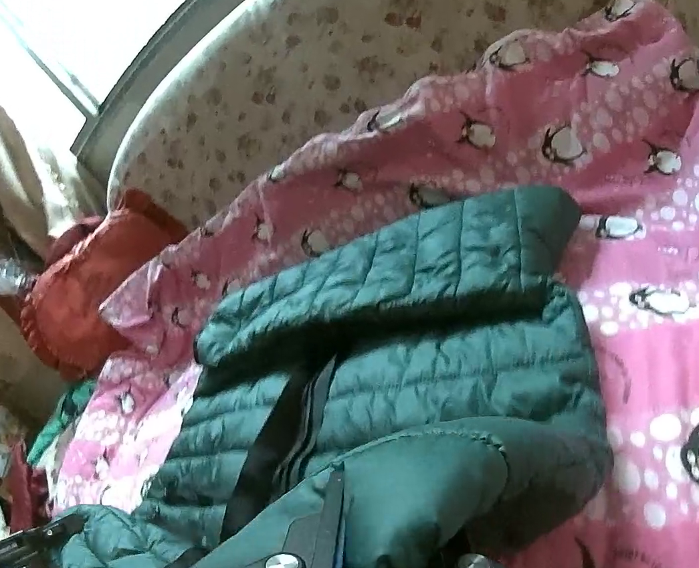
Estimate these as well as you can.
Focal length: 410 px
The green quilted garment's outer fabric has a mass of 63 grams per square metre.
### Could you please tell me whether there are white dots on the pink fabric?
Yes, there are white dots on the pink fabric.

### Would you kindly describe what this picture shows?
A green quilted garment lies on pink penguin-print fabric, with a floral-patterned beige surface behind it, something red to the left, and parts of a gripper at the bottom edge.

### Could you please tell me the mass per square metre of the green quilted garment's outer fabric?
The outer fabric has a mass of 63 grams per square metre.

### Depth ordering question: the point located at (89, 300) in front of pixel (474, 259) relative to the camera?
No.

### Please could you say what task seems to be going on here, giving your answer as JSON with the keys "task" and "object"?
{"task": "handling or folding a garment", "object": "green quilted garment"}

